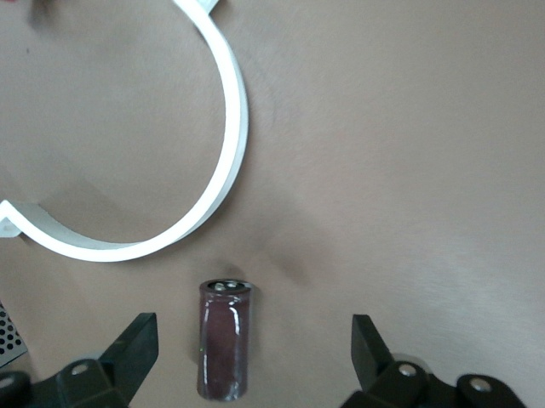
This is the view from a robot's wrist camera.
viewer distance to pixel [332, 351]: 19.9cm
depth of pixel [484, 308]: 18.9cm
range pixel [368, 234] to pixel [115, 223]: 15.5cm
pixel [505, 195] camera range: 18.4cm
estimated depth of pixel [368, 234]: 19.2cm
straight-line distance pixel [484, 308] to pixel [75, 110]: 27.3cm
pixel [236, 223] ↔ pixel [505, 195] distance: 15.4cm
